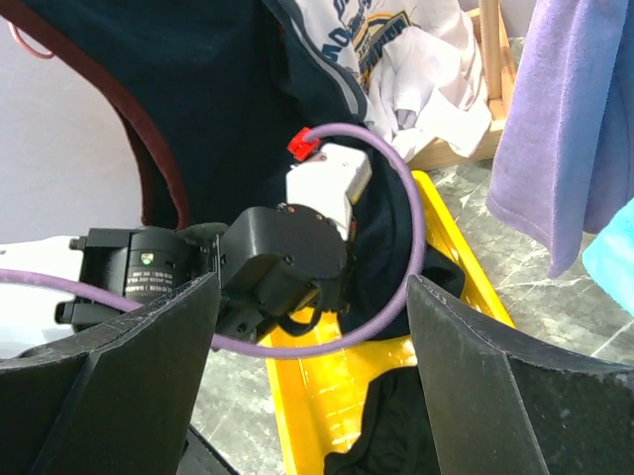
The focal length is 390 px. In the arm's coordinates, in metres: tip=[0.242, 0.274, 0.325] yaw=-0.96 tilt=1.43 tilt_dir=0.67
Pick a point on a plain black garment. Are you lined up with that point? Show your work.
Plain black garment: at (394, 444)
Where the gripper would land if lowered straight down: (448, 399)
Gap right in the image ≈ -0.054 m
Gap up in the image ≈ -0.041 m
Image right, in the arm's axes = (cos(yaw), sin(yaw)) = (cos(-0.96), sin(-0.96)) = (0.574, -0.819)
Image up, in the arm's axes = (-sin(yaw), cos(yaw)) = (0.819, 0.574)
Move = gap right × image right + gap up × image up = -0.054 × (0.574, -0.819) + (-0.041) × (0.819, 0.574) = (-0.065, 0.021) m
Target = tip + move = (0.242, 0.274) + (-0.065, 0.021) = (0.177, 0.295) m
Length of the move = √((-0.065)² + 0.021²) = 0.068 m
Lined up (within 0.02 m)? 0.068 ≥ 0.02, so no
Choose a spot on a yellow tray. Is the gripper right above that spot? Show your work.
Yellow tray: at (318, 391)
Where the gripper would land if lowered straight down: (448, 399)
Gap right in the image ≈ -0.143 m
Gap up in the image ≈ 0.016 m
Image right, in the arm's axes = (cos(yaw), sin(yaw)) = (cos(-0.96), sin(-0.96)) = (0.574, -0.819)
Image up, in the arm's axes = (-sin(yaw), cos(yaw)) = (0.819, 0.574)
Move = gap right × image right + gap up × image up = -0.143 × (0.574, -0.819) + 0.016 × (0.819, 0.574) = (-0.069, 0.126) m
Target = tip + move = (0.242, 0.274) + (-0.069, 0.126) = (0.173, 0.400) m
Length of the move = √((-0.069)² + 0.126²) = 0.144 m
Lined up (within 0.02 m)? 0.144 ≥ 0.02, so no
